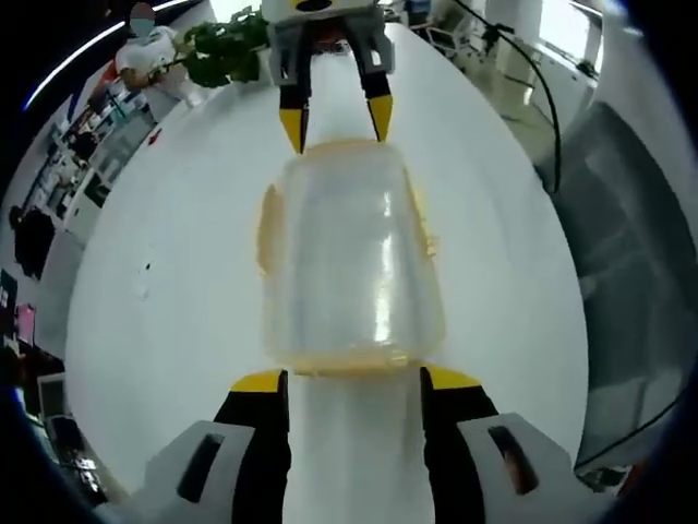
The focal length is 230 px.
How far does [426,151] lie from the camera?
270 millimetres

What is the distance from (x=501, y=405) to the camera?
0.145m

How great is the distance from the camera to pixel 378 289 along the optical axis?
0.201 metres

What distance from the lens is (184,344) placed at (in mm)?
198

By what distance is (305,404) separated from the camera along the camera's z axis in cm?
16.8

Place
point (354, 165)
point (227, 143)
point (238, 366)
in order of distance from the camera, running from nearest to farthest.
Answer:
point (238, 366) → point (354, 165) → point (227, 143)

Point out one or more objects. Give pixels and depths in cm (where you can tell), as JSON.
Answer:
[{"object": "person", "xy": [147, 49]}, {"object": "white table", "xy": [175, 273], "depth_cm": 23.9}, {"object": "clear plastic food container", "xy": [349, 257]}, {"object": "grey mesh chair", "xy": [622, 251]}, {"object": "green plant", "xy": [224, 49]}]

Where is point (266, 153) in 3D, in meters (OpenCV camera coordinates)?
(-0.134, -0.166, 0.306)

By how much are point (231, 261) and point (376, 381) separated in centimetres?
19.4

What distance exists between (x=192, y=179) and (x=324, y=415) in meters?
0.409

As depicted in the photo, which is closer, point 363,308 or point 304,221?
point 363,308

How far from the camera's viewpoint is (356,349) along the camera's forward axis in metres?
0.182

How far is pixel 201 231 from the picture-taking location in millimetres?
259

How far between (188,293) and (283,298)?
0.134m

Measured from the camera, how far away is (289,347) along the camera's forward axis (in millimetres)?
189

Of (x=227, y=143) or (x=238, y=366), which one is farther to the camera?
(x=227, y=143)

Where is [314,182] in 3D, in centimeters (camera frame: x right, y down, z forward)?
(-4.8, -9.6, 26.3)

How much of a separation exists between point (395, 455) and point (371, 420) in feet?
0.134
